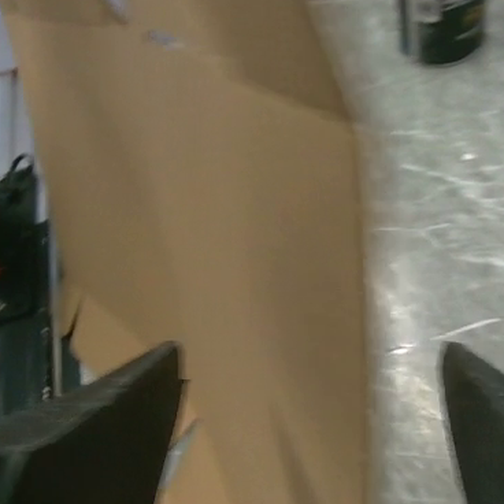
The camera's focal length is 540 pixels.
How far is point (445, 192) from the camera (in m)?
0.546
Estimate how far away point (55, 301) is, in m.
0.559
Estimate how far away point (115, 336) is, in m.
0.521
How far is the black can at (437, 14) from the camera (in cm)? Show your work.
Physical size: about 9.3 cm
Opposite edges: (399, 14), (485, 14)
Size in pixels = 485 - 399 = 86 px
Depth = focal length * physical size / size in pixels = 540 * 9.3 / 86 = 58.4 cm
